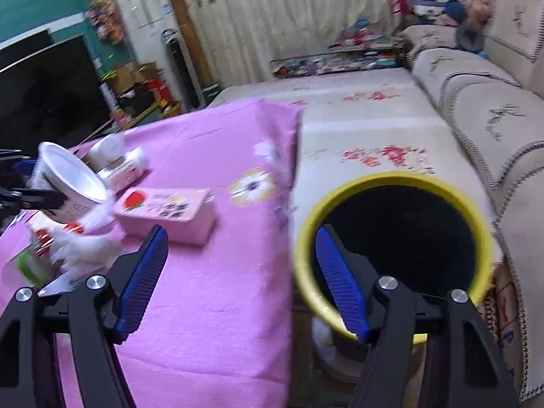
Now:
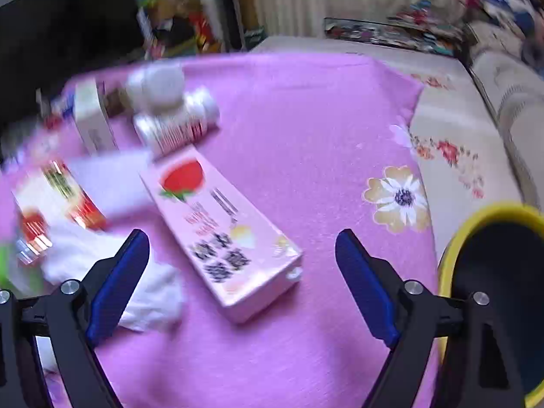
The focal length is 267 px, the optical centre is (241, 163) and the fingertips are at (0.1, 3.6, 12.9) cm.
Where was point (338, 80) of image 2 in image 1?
[228, 122]
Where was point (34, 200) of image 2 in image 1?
[40, 224]
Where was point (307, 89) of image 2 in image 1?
[207, 134]
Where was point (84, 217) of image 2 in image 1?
[72, 229]
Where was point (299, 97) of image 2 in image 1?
[201, 141]
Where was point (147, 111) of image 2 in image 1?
[105, 166]
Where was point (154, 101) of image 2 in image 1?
[107, 160]
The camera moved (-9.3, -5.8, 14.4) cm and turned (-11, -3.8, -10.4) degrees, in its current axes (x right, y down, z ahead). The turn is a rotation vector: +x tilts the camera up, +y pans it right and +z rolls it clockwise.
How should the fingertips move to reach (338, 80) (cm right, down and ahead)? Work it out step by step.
Same point in image 1: (228, 122)
Lens distortion: too large to triangulate
Depth by eye ≈ 31.0 cm
Right of the camera ≈ 12.2 cm
Down from the camera ≈ -10.5 cm
Offset = (right, down, depth) - fingertips = (12.2, -10.5, 31.0) - (0.1, 3.6, 12.9) = (12.1, -14.1, 18.1) cm
Between the fingers? no
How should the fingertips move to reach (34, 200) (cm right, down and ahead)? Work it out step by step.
Same point in image 1: (40, 224)
Lens distortion: large, but it has little effect on this depth
Without the rotation = (40, 224) rotated by (11, 3.8, 10.4) degrees = (66, 137)
Shift in y = 137 - 200 = -63 px
Pixels from centre = 137 - 163 = -26 px
Depth = (focal length · move down - pixels from centre · move ahead) / shift = (267 · (-5.8) - (-26) · 14.4) / (-63) = (-1548.6 - (-374.4)) / (-63) = -1174.2 / (-63) = 18.6 cm
Right of the camera ≈ -18.9 cm
Down from the camera ≈ 3.4 cm
Offset = (right, down, depth) - fingertips = (-18.9, 3.4, 18.6) - (0.1, 3.6, 12.9) = (-19.0, -0.2, 5.7) cm
Between the fingers? no
